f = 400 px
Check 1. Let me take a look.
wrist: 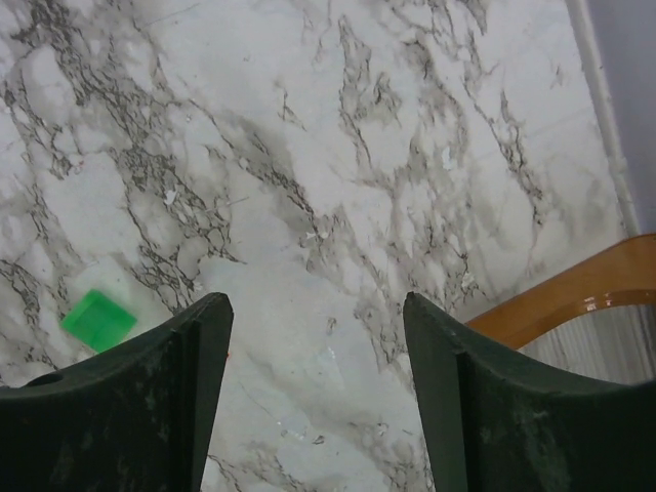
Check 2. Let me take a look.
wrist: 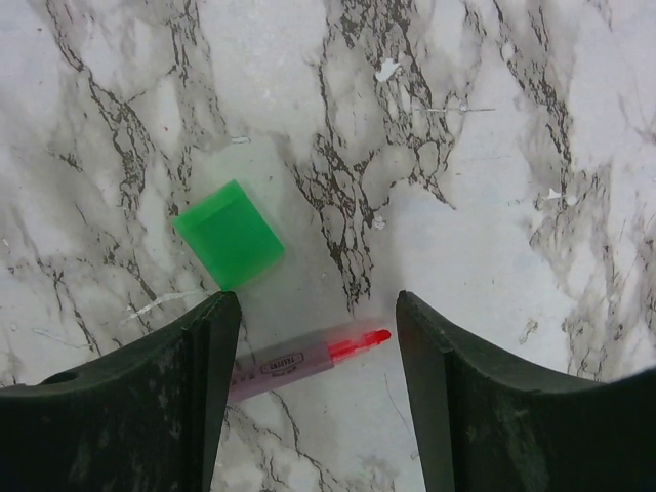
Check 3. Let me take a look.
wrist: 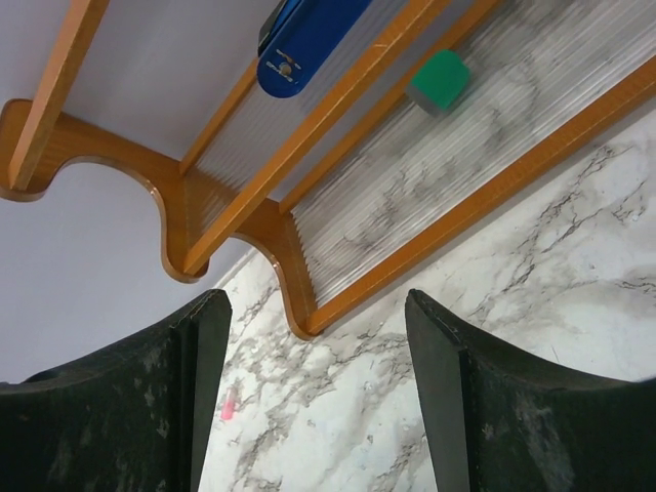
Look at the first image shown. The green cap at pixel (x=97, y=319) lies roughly 0.142 metres from the fingertips.
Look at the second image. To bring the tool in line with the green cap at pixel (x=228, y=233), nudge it left.
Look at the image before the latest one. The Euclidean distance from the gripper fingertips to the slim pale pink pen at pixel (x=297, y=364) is 0.027 metres.
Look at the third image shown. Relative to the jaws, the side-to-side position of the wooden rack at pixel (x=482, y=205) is 0.125 metres to the right.
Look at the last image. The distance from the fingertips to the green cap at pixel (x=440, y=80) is 0.289 metres.
